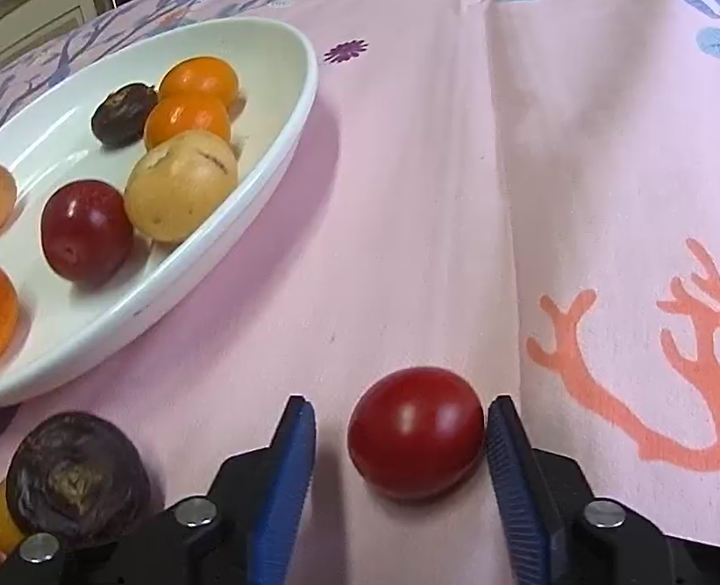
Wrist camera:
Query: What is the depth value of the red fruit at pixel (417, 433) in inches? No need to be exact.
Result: That's 4 inches.
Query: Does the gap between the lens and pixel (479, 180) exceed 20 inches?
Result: No
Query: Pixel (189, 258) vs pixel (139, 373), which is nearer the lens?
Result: Pixel (189, 258) is nearer the lens.
